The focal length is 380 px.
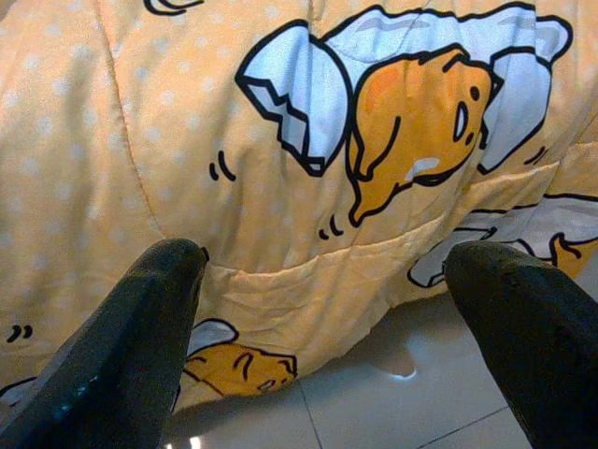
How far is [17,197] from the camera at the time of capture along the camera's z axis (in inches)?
9.70

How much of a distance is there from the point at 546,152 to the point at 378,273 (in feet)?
0.70

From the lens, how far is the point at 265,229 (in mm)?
325

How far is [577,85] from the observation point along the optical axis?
0.36 m

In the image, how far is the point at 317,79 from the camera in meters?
0.30

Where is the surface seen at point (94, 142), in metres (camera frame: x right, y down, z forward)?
(-0.138, -0.054, 0.257)

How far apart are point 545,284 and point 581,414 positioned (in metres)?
0.02

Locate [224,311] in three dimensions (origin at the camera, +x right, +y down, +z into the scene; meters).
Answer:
(-0.072, 0.089, 0.376)

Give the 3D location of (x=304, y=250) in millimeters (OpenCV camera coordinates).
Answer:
(6, 27, 354)

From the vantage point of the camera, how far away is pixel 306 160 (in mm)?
307

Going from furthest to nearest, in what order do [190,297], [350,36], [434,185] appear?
[434,185] → [350,36] → [190,297]

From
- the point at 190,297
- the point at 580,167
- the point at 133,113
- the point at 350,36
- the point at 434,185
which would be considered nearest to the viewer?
the point at 190,297

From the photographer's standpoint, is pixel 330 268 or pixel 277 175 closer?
pixel 277 175

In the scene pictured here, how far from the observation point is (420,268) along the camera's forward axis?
1.561 feet

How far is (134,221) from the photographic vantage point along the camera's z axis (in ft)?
0.91

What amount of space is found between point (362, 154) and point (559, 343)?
267 mm

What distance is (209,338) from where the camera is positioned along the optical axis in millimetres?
400

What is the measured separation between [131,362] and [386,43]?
1.049 ft

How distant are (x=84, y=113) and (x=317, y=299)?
0.26 metres

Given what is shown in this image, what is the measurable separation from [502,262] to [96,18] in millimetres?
314

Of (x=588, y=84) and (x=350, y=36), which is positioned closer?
(x=350, y=36)

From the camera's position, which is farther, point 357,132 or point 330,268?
point 330,268

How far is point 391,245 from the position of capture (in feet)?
1.25
